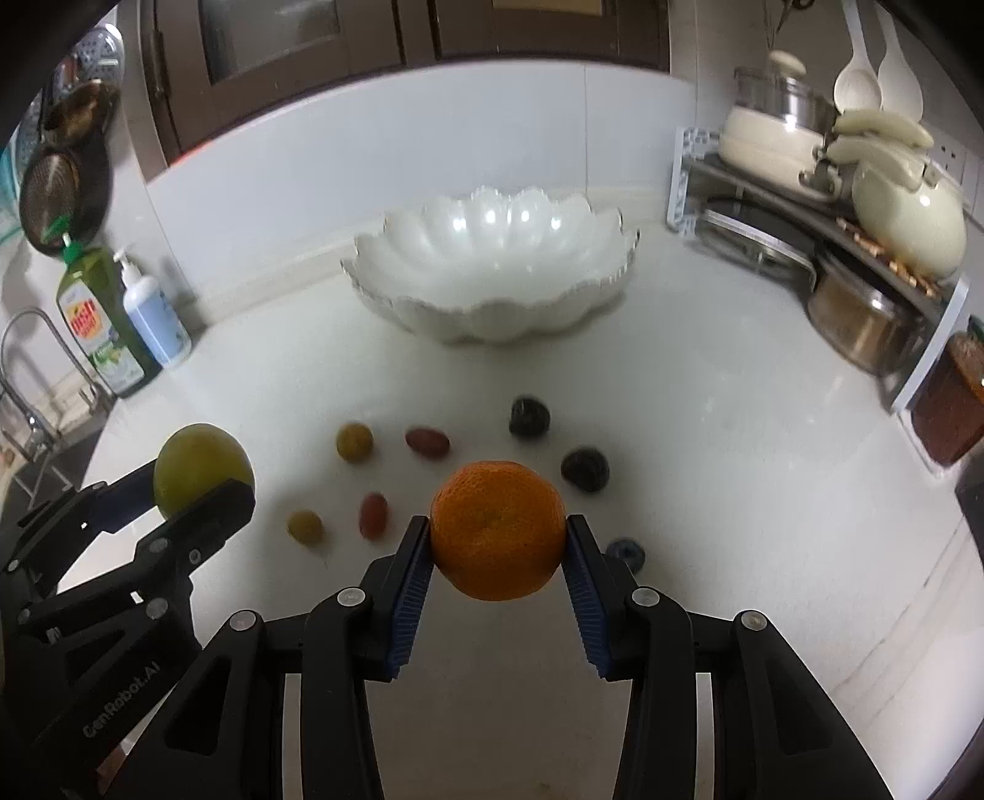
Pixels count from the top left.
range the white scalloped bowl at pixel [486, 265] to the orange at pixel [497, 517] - 37 cm
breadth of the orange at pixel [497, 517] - 4 cm
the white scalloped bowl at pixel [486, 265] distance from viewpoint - 41 cm
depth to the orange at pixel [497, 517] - 10 cm
